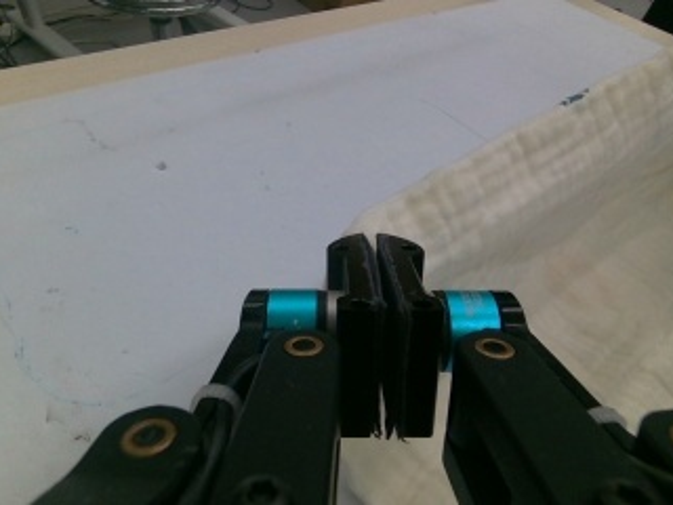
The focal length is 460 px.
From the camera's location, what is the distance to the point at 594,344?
210 millimetres

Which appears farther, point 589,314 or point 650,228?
point 650,228

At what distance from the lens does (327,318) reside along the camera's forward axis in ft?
0.28

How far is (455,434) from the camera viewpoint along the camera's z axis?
76mm

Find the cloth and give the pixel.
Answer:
(606, 209)

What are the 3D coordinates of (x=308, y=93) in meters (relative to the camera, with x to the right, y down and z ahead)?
(-0.020, -0.111, 0.318)

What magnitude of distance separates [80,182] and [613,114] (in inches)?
10.40

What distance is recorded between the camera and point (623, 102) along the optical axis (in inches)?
8.64

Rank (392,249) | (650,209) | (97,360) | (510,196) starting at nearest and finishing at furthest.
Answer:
(392,249)
(97,360)
(510,196)
(650,209)

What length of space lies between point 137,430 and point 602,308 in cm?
23.0

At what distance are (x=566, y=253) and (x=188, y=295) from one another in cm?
19.7

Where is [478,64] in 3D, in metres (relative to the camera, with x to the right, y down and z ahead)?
(0.120, -0.160, 0.389)

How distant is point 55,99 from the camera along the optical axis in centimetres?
27.3

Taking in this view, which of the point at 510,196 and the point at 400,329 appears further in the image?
the point at 510,196

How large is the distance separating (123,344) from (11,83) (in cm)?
21.4

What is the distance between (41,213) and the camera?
21.3 cm

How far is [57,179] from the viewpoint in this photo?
229mm

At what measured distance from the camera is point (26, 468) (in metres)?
0.14
